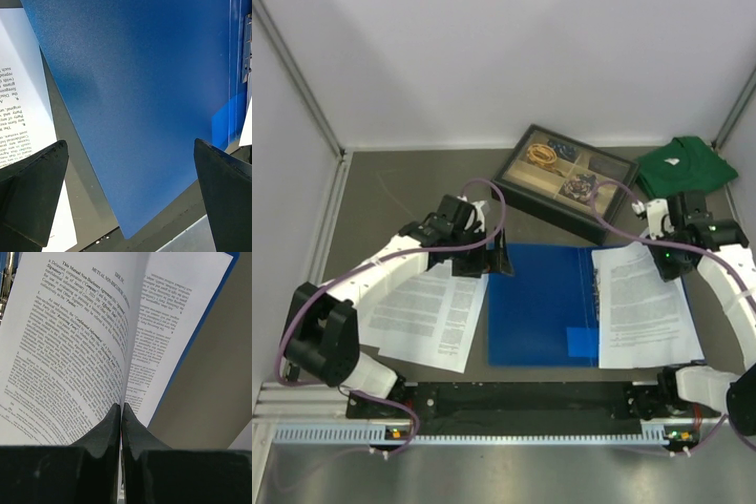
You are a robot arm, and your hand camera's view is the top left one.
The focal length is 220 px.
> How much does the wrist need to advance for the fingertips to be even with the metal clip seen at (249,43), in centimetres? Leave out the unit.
19.2
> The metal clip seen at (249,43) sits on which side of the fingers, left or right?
right
